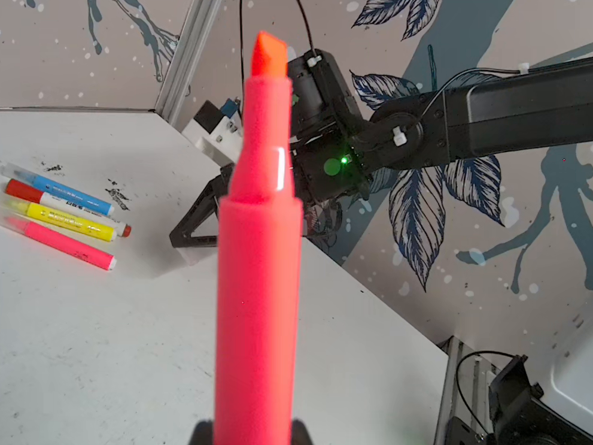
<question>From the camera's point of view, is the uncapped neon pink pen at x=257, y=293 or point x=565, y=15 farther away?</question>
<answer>point x=565, y=15</answer>
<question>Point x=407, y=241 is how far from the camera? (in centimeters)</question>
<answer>74.1</answer>
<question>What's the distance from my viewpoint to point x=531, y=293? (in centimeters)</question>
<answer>68.1</answer>
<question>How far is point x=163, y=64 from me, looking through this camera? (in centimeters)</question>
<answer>82.6</answer>
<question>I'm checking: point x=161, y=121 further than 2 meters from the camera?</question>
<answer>no</answer>
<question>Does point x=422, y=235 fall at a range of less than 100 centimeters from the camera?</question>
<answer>yes</answer>
